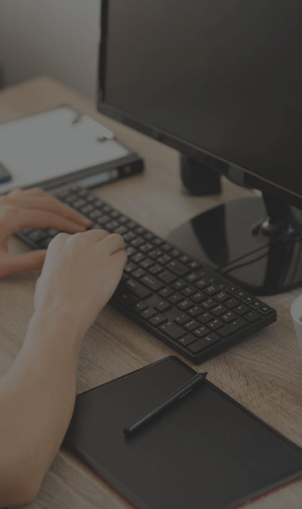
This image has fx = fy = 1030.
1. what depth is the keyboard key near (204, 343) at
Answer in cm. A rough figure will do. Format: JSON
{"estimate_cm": 132}
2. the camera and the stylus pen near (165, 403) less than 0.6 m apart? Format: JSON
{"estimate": false}
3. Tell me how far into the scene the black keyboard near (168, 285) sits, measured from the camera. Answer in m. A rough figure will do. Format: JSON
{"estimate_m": 1.42}
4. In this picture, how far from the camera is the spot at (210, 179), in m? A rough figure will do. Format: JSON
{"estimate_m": 1.70}
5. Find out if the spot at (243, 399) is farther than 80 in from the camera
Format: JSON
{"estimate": false}
